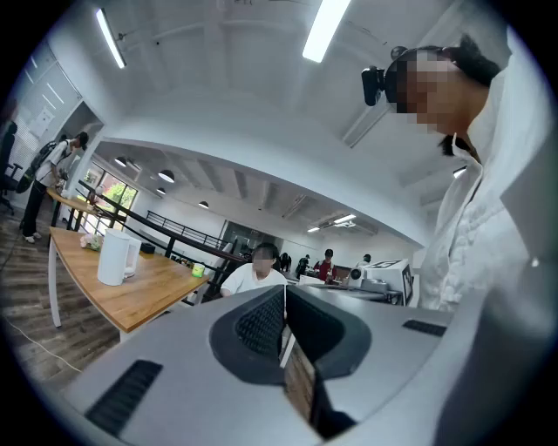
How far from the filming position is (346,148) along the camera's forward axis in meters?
2.11

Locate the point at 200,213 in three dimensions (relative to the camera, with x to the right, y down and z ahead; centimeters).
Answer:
(-390.6, -38.9, 589.3)

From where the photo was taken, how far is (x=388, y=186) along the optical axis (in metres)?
2.19

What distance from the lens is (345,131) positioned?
2.02 meters

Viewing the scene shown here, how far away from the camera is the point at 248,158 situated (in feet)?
5.66

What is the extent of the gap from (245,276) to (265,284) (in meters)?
0.18

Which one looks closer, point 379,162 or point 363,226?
point 379,162

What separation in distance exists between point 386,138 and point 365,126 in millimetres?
556

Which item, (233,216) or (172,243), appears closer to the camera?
(172,243)

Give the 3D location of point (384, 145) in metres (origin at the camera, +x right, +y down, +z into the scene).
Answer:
(1.966, -1.445, 1.910)

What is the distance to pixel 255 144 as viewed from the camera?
1.81m

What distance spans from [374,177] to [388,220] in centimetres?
86.7

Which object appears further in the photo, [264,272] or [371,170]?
[371,170]

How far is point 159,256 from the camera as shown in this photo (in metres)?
1.01

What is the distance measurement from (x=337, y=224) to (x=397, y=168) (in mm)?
2599

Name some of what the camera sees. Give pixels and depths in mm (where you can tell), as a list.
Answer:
- tall white electric kettle (114, 257)
- white T-shirt (239, 280): 1012 mm
- black metal railing (173, 229)
- long light-wood table (131, 293)

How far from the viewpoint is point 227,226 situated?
6029 millimetres

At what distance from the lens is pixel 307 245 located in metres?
6.07
